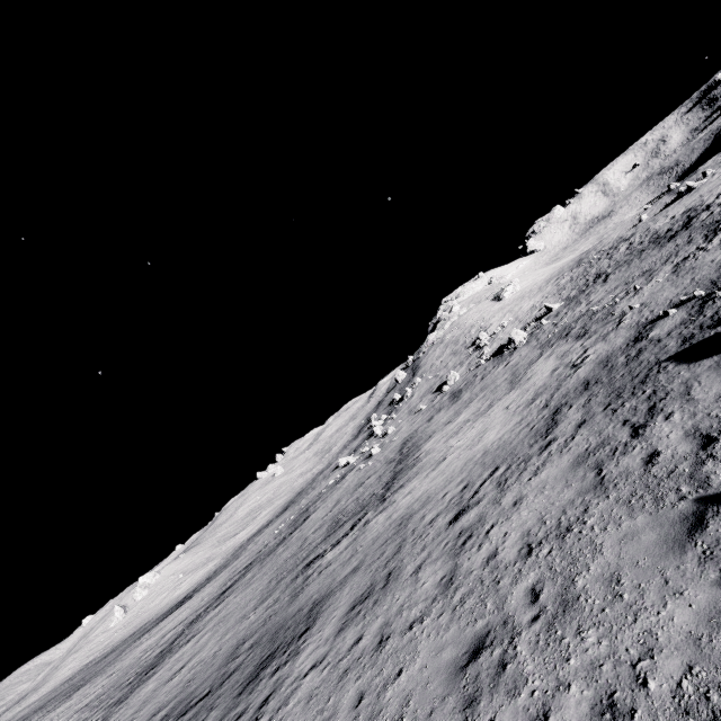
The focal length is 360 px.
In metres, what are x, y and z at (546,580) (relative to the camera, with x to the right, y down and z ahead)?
(3.41, 4.03, 6.60)

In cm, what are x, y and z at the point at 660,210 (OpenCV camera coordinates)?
(3951, -1979, 4744)

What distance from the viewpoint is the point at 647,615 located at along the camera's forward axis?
15.8 feet

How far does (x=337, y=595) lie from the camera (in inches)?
498

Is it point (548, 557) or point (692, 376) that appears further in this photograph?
point (692, 376)

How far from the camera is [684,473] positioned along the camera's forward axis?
664 cm

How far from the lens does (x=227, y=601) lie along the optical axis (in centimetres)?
2464

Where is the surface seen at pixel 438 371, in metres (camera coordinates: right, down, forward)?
(13.62, 1.86, 62.72)

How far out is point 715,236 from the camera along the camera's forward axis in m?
19.8

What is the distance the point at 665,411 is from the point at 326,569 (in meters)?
14.1

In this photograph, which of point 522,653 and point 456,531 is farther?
point 456,531

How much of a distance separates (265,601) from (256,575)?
334 inches

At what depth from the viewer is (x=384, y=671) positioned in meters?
7.43

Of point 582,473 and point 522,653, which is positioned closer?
point 522,653

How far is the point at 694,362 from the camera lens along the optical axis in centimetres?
1023

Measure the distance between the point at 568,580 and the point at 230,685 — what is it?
12.2 m

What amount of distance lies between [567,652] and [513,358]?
28.9 meters

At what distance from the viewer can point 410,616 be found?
8.52 meters

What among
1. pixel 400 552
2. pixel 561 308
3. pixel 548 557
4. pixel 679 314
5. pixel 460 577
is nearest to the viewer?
pixel 548 557

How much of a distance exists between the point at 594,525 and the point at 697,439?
8.96 feet

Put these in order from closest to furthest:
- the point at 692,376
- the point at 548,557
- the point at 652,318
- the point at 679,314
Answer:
the point at 548,557 < the point at 692,376 < the point at 679,314 < the point at 652,318

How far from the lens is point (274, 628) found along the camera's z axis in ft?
46.1

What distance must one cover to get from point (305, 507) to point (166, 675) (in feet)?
73.5
